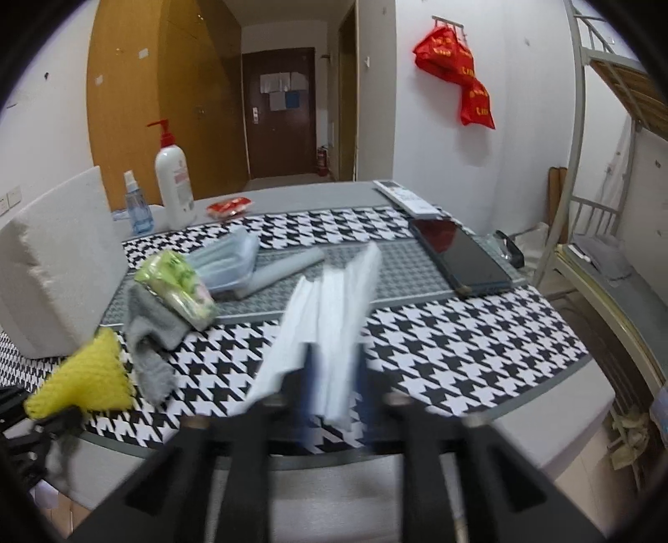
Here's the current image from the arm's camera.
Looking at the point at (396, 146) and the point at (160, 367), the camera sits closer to the point at (160, 367).
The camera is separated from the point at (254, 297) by 24 cm.
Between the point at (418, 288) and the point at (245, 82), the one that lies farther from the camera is the point at (245, 82).
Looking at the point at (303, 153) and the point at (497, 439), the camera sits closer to the point at (497, 439).
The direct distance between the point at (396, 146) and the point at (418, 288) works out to 119 cm.
